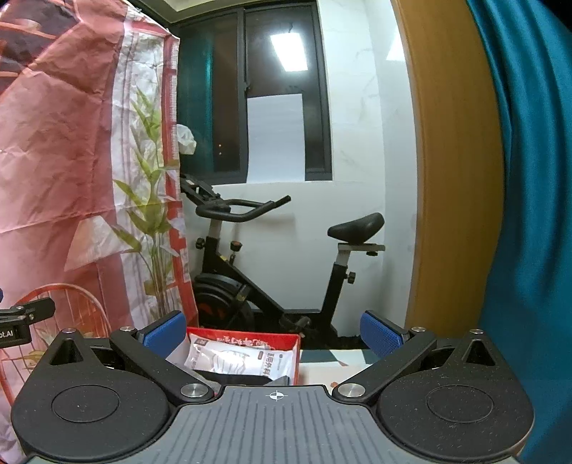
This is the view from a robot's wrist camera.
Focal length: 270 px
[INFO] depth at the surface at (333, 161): 4.1 feet
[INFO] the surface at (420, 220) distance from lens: 2.3 feet
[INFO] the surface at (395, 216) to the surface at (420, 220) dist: 1.2 feet
